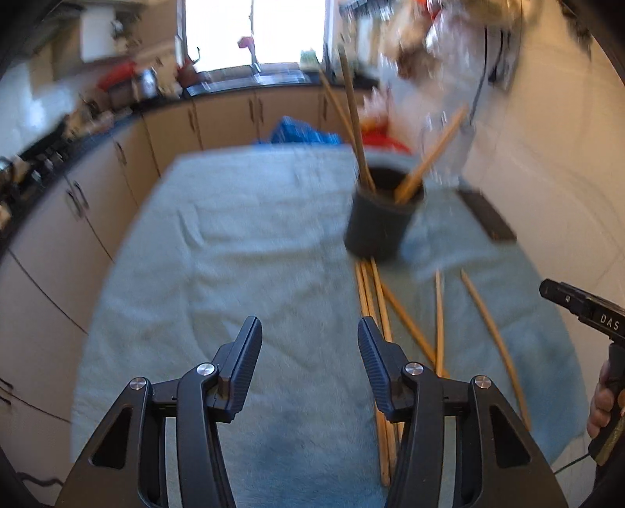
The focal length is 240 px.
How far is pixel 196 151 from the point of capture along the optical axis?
1.28 metres

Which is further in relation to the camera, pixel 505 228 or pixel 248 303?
pixel 505 228

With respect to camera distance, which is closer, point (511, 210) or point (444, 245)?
point (444, 245)

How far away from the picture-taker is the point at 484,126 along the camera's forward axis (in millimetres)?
484

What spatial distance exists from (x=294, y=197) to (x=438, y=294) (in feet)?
0.86

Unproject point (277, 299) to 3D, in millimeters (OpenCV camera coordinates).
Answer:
(-35, 42, 252)

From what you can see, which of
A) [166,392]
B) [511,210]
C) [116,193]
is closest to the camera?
[166,392]

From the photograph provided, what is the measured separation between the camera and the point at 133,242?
0.974 feet

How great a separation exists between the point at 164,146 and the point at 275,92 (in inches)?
30.52

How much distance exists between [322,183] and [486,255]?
31.3 centimetres

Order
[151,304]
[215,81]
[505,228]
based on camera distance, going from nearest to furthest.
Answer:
[151,304] → [505,228] → [215,81]

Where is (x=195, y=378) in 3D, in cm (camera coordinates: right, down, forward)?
(-4.0, 4.1, 6.9)

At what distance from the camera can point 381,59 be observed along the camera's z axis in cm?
96.5

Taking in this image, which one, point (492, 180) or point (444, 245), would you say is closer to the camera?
point (444, 245)

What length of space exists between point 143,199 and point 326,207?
1352mm

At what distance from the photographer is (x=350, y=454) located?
0.488 feet

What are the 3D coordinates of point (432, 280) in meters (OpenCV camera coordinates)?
(0.156, 0.026, 0.279)

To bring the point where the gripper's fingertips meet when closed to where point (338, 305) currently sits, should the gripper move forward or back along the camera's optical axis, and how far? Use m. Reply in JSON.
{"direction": "forward", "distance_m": 0.120}

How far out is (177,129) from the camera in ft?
3.75

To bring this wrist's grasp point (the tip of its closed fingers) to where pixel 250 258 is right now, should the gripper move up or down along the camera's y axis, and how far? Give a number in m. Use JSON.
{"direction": "up", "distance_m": 0.037}

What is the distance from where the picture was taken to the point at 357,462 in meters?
0.14

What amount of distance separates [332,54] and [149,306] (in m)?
1.89

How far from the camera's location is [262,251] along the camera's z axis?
0.30 meters

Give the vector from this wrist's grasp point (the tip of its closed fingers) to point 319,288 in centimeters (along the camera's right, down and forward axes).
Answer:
(1.0, -0.4, 13.4)

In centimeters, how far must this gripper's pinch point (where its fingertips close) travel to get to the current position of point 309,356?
9.8

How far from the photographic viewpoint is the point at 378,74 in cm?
105.6

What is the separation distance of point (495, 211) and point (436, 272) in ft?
0.91
